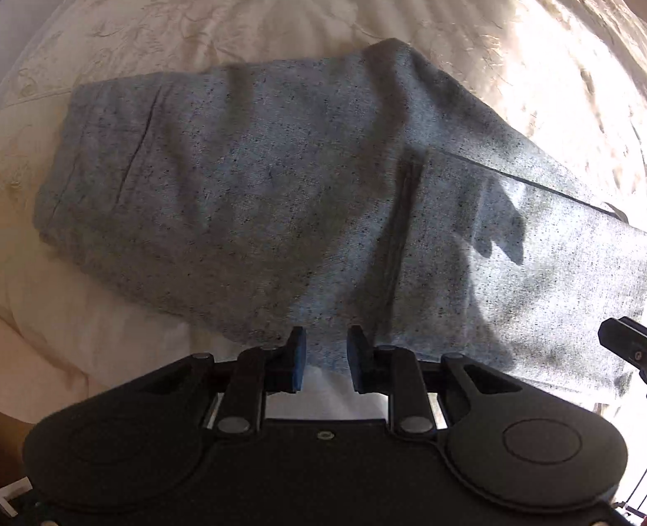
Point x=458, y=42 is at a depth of 0.235 metres.
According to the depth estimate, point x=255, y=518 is 0.036 metres from the camera.
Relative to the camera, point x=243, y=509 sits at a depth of 0.038 metres.
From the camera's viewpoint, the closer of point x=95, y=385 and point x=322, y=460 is point x=322, y=460.
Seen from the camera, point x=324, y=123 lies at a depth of 0.215 metres.
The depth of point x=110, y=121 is 0.225 metres.
